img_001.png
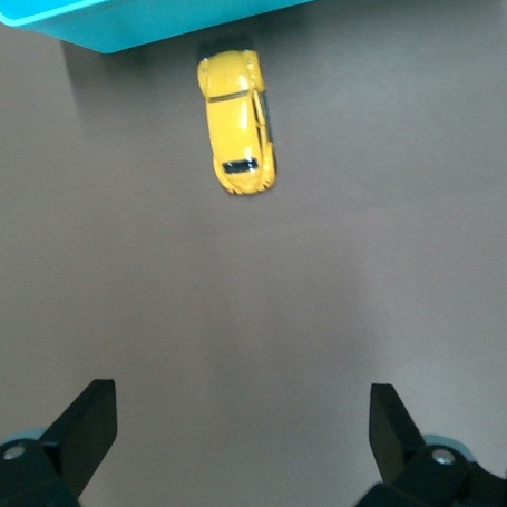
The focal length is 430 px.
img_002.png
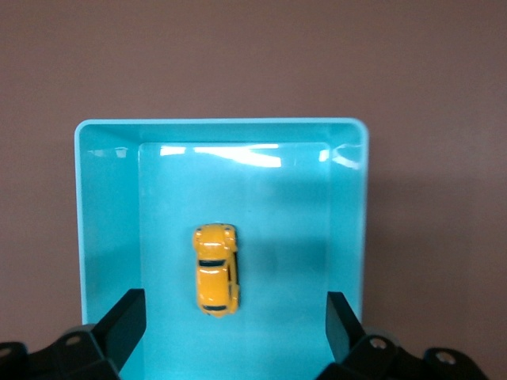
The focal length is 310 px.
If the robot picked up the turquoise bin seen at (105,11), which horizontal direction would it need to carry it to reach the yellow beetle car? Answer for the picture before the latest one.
right
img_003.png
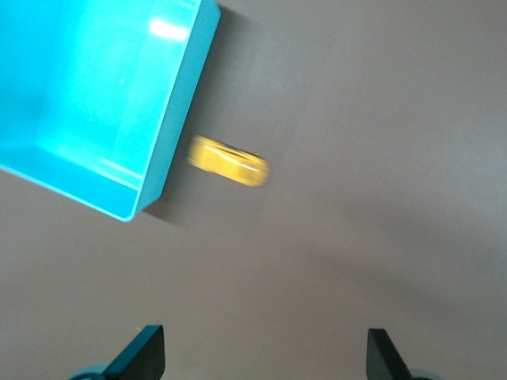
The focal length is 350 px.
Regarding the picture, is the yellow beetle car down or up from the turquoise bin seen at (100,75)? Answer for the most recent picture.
down
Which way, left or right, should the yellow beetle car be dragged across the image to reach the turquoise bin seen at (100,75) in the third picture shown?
left
